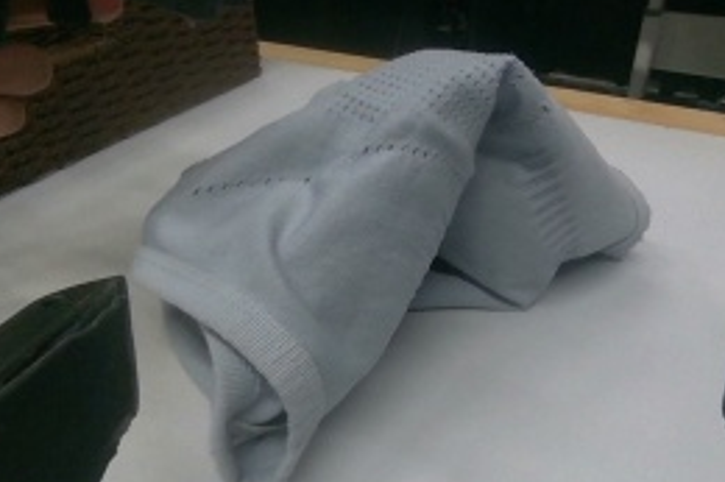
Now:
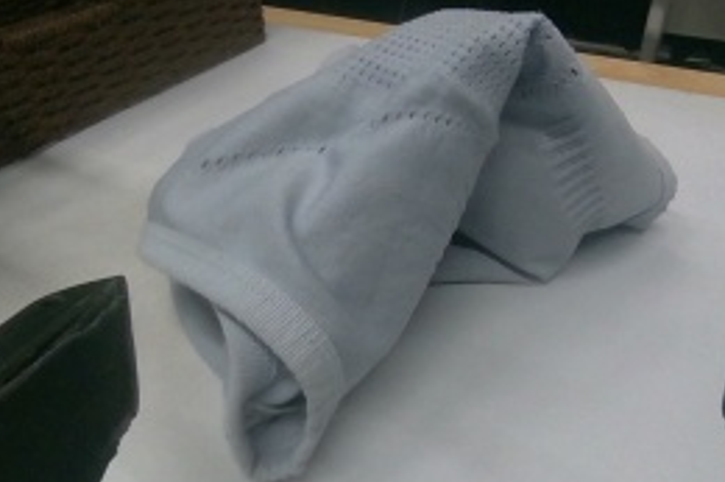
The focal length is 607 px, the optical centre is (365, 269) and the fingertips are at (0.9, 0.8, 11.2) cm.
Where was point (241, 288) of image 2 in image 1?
[227, 308]
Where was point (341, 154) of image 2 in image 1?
[324, 184]
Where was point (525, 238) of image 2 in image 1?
[504, 265]
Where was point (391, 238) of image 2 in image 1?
[371, 262]
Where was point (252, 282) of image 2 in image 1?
[238, 303]
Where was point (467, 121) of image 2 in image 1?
[443, 153]
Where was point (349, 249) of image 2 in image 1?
[330, 273]
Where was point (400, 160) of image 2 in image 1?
[379, 189]
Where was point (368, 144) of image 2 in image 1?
[350, 175]
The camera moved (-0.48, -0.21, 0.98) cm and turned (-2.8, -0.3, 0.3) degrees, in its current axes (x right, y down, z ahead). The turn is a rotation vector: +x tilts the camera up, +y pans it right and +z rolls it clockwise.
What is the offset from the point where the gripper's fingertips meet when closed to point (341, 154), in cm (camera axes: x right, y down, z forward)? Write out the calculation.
Match in image 1: (324, 184)
Lens distortion: small, but there's too little parallax to triangulate reliably
Estimated depth ≈ 18.4 cm
Right of the camera = (x - centre x) · depth / focal length = (341 - 365) · 18.4 / 607 = -0.7 cm
Down from the camera = (y - centre y) · depth / focal length = (154 - 269) · 18.4 / 607 = -3.5 cm
From the fingertips = (right, down, depth) - fingertips = (-0.7, -3.5, 18.4) - (0.9, 0.8, 11.2) = (-1.6, -4.3, 7.2) cm
Is that point where the fingertips would close? no
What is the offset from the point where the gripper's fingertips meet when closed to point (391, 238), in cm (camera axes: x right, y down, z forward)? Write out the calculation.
Match in image 1: (371, 262)
Lens distortion: small
With the camera's turn undone = (371, 262) rotated by (2.8, 0.3, -0.3) degrees = (374, 232)
Parallax in x = 374 - 391 = -17 px
Pixels from centre = 374 - 365 = 9 px
Depth = (focal length · move right - pixels from centre · move ahead) / parallax = (607 · (-0.48) - 9 · 0.98) / (-17) = (-291.36 - 8.82) / (-17) = -300.18 / (-17) = 17.7 cm
Right of the camera = (x - centre x) · depth / focal length = (391 - 365) · 17.7 / 607 = 0.8 cm
Down from the camera = (y - centre y) · depth / focal length = (238 - 269) · 17.7 / 607 = -0.9 cm
From the fingertips = (right, down, depth) - fingertips = (0.8, -0.9, 17.7) - (0.9, 0.8, 11.2) = (-0.1, -1.7, 6.5) cm
Is that point where the fingertips would close? no
